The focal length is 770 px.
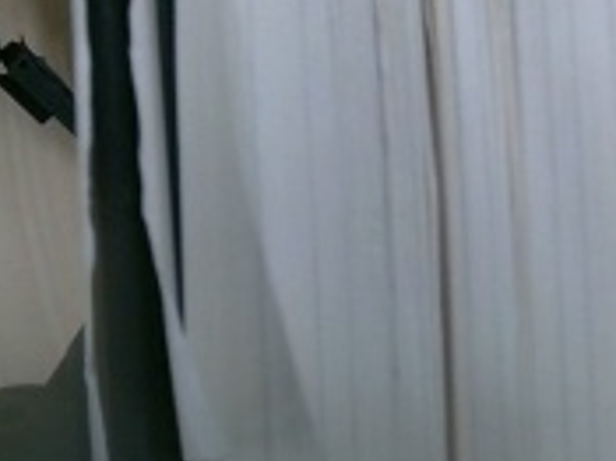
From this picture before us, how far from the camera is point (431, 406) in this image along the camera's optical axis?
0.218 feet

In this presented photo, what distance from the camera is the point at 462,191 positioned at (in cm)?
6.6

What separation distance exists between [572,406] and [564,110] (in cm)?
2.6

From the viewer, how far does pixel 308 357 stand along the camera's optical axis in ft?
0.220

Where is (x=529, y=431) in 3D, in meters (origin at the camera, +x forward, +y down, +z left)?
(0.066, 0.017, -0.019)

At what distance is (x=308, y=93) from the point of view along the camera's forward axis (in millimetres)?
67

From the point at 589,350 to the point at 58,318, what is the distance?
0.221 meters

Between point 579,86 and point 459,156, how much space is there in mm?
12

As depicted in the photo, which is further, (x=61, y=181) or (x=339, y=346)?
(x=61, y=181)

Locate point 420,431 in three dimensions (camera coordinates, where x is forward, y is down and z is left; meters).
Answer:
(0.067, 0.018, -0.010)

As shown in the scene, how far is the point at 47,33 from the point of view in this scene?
268 mm

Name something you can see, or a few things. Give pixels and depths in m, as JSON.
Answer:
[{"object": "book", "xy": [466, 163], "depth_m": 0.066}]

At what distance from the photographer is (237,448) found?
6.8 centimetres

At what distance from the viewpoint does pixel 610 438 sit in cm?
6.6

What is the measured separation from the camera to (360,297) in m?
0.067

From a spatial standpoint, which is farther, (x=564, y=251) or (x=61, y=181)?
(x=61, y=181)
